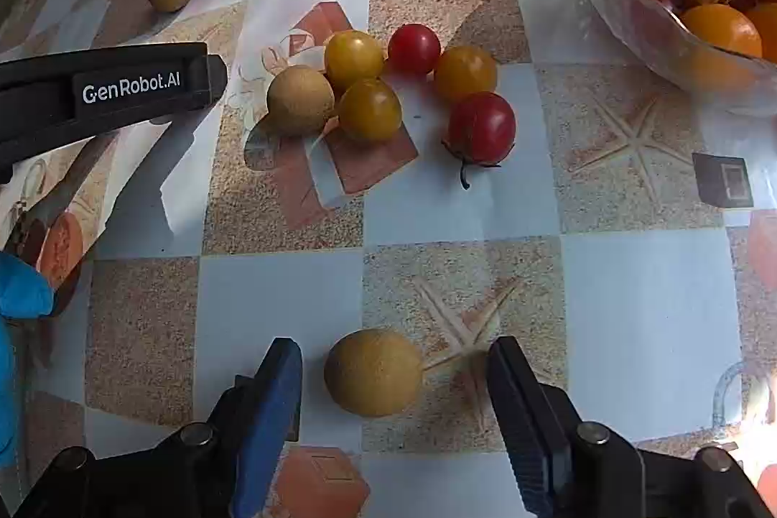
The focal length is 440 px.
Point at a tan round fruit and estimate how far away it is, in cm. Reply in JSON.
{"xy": [373, 371], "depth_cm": 11.0}
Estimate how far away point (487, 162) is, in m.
0.132
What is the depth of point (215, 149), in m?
0.168
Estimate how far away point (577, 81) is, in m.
0.144
